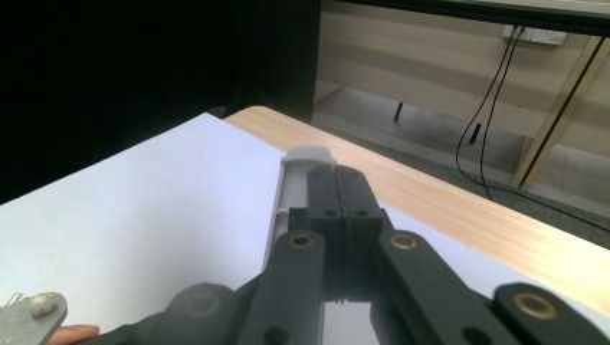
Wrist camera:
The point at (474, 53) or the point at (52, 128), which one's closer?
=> point at (52, 128)
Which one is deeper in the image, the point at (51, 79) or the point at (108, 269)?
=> point at (51, 79)
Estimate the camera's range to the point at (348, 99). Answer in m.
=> 2.043
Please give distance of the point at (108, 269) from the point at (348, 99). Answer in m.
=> 1.920
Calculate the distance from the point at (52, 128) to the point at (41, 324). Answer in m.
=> 0.834
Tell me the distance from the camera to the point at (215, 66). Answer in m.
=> 1.010
